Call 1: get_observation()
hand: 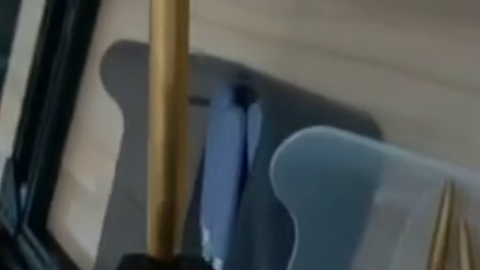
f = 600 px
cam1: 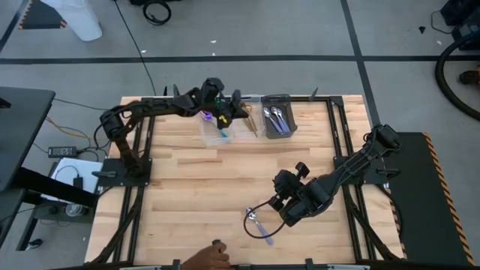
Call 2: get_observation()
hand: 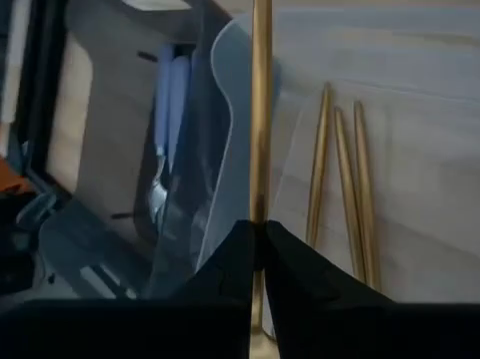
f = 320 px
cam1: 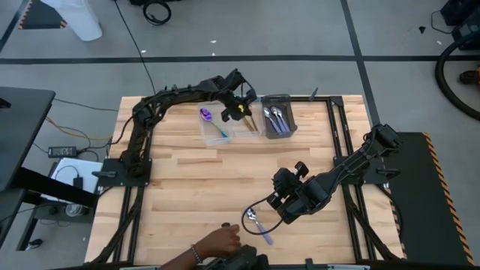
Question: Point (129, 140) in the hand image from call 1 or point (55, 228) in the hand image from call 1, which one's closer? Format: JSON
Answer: {"estimate": "point (129, 140) in the hand image from call 1"}

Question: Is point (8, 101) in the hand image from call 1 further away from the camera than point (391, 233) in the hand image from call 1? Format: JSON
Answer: {"estimate": true}

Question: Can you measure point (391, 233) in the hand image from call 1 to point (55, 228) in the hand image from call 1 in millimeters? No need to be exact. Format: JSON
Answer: {"estimate_mm": 337}

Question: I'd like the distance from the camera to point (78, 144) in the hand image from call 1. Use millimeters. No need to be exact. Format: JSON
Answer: {"estimate_mm": 505}

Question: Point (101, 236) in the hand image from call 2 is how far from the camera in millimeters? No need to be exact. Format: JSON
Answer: {"estimate_mm": 269}

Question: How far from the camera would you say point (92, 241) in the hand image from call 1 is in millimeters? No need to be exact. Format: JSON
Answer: {"estimate_mm": 470}

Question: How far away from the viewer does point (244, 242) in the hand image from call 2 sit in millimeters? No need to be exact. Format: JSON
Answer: {"estimate_mm": 86}

